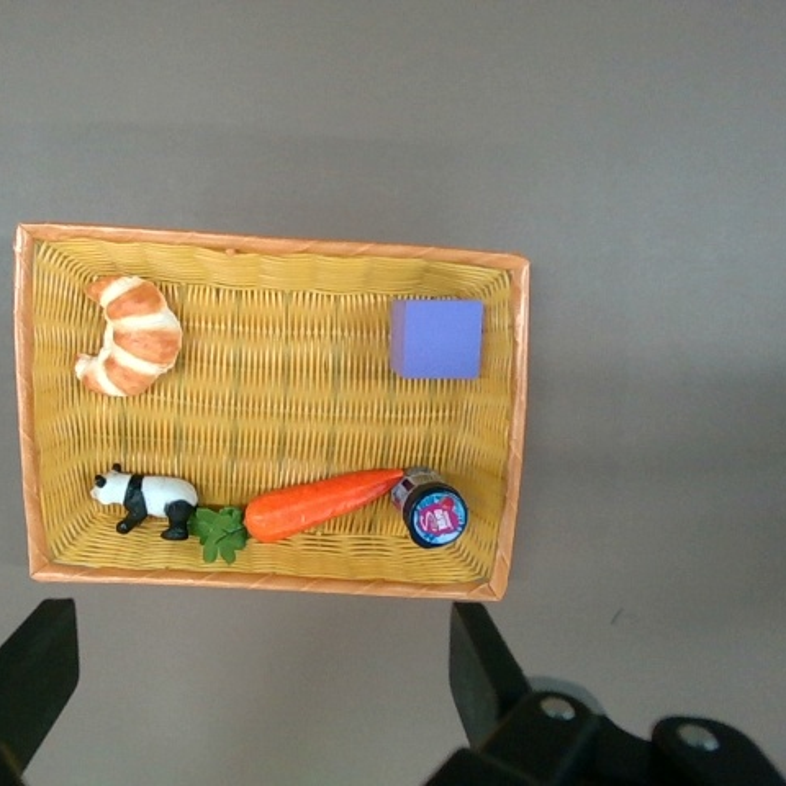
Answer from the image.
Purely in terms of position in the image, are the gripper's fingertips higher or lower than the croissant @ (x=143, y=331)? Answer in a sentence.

The gripper's fingertips are lower in the image.

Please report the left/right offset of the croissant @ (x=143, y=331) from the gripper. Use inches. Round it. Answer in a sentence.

To line the gripper up with the croissant @ (x=143, y=331), it needs to move 5in to the left.

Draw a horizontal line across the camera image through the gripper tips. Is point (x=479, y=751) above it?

No.

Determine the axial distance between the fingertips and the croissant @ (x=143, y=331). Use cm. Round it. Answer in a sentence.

The gripper's remaining advance to be level with the croissant @ (x=143, y=331) is 34cm.

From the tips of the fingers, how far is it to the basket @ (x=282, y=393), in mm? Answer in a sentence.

The gap from the gripper tips to the basket @ (x=282, y=393) is around 398mm.

